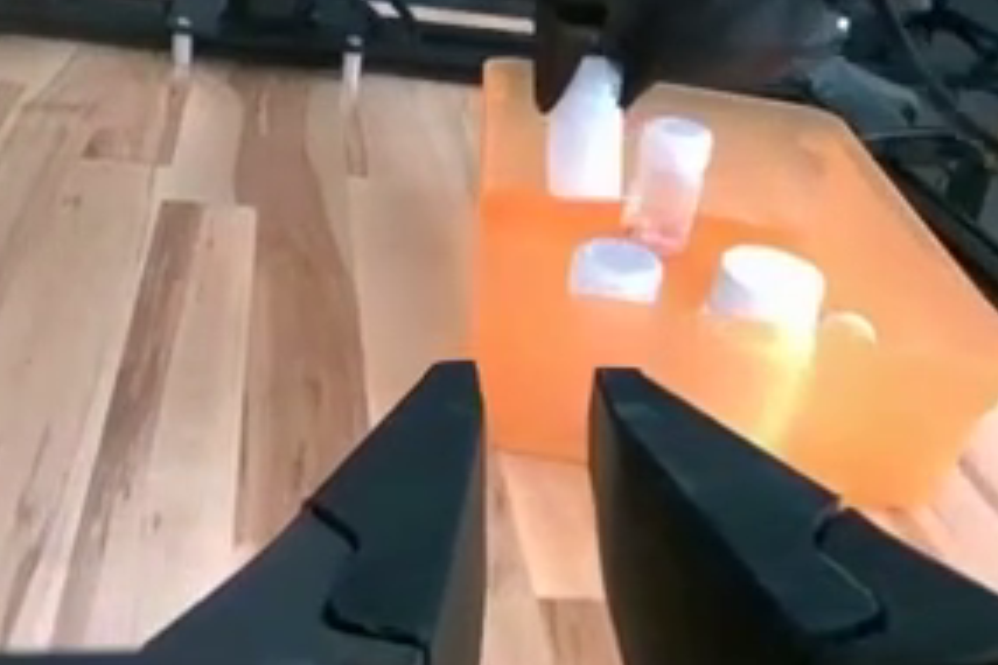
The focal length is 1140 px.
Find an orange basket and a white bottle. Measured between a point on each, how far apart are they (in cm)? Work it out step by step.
Orange basket: at (870, 418), depth ≈ 37.6 cm
White bottle: at (583, 120), depth ≈ 48.6 cm
Offset across the image ≈ 13.5 cm
Depth offset = 48.6 − 37.6 = 11.0 cm
Distance = √(offset across the image² + depth offset²) = √(13.5² + 11.0²) = 17.4 cm
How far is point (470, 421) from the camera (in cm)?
9.2
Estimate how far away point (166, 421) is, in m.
0.380
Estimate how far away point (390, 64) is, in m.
0.767
